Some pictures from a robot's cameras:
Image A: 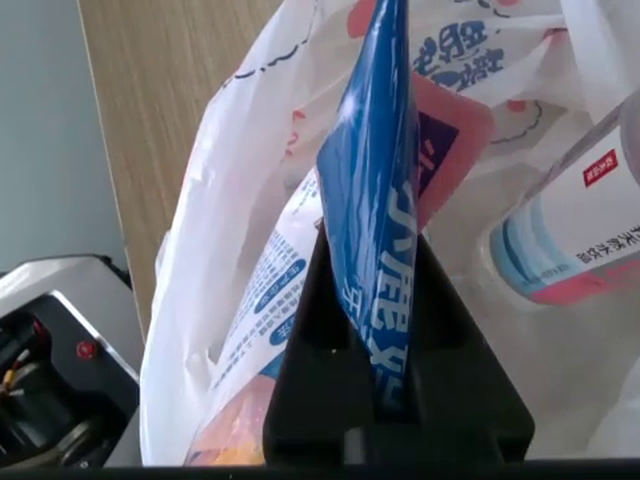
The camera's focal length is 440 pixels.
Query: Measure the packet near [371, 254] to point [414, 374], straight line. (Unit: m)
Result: 0.025
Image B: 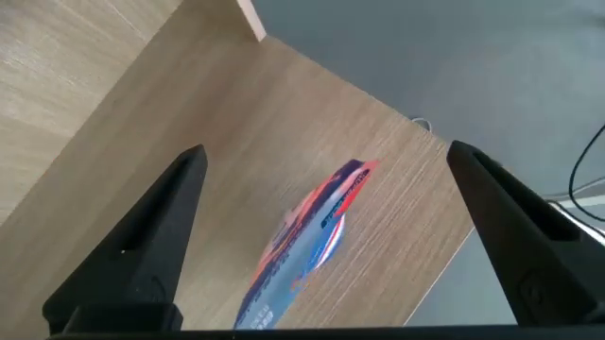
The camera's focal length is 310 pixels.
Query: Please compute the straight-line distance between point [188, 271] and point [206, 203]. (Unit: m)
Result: 0.077
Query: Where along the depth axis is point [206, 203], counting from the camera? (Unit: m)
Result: 0.358
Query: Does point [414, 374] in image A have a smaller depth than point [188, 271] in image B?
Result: Yep
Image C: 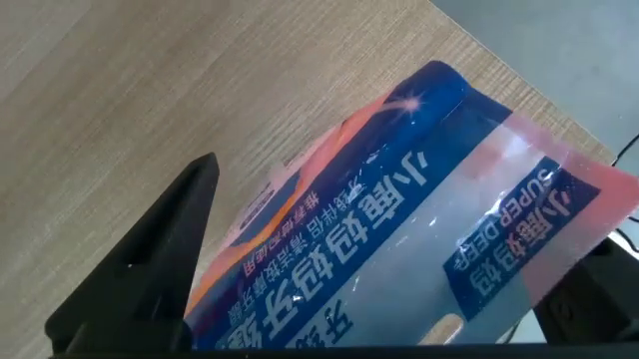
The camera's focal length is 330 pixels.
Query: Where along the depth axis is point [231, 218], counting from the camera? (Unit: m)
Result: 0.229
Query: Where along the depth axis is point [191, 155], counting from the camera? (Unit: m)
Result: 0.230
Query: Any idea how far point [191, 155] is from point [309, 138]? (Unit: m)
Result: 0.084
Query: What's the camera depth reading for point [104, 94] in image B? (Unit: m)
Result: 0.399
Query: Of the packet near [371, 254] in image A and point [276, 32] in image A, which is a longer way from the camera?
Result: point [276, 32] in image A
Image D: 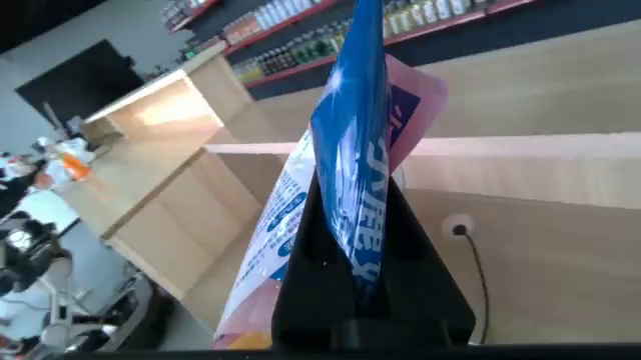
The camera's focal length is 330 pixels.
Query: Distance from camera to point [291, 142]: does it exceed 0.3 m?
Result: Yep
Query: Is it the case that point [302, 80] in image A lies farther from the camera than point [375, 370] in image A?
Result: Yep
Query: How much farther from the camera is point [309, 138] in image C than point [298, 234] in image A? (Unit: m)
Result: 0.096
